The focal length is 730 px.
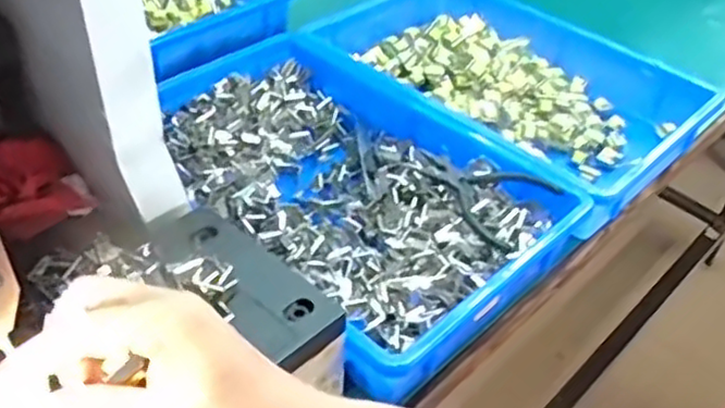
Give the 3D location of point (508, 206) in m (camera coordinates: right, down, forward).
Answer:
(0.116, 0.002, 0.573)

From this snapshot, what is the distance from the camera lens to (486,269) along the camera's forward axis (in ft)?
1.775

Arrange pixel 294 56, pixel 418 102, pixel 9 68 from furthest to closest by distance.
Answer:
pixel 294 56, pixel 418 102, pixel 9 68

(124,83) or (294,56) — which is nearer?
(124,83)

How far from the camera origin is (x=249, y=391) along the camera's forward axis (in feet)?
0.982

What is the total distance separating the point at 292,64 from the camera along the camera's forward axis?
72.8 centimetres

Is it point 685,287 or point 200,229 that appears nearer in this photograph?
point 200,229

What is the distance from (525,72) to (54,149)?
459mm

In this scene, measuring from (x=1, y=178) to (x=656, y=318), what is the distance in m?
1.423

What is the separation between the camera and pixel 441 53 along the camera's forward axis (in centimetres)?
75.9

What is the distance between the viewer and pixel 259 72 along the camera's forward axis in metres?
0.731

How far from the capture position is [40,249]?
0.483 metres

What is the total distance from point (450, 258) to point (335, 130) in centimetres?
21.2

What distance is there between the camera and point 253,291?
0.439m

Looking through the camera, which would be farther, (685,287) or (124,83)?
(685,287)

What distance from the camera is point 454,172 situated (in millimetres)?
589

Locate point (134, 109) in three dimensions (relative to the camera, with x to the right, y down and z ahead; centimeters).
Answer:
(-14.2, -5.9, 46.6)

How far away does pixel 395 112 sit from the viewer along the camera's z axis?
679mm

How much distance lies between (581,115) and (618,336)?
3.199 feet

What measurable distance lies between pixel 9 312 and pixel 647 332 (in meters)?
1.510

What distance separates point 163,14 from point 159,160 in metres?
0.349

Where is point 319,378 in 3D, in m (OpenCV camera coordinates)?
(-0.027, 0.109, 0.453)

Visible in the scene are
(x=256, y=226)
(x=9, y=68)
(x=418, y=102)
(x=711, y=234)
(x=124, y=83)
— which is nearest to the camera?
(x=124, y=83)
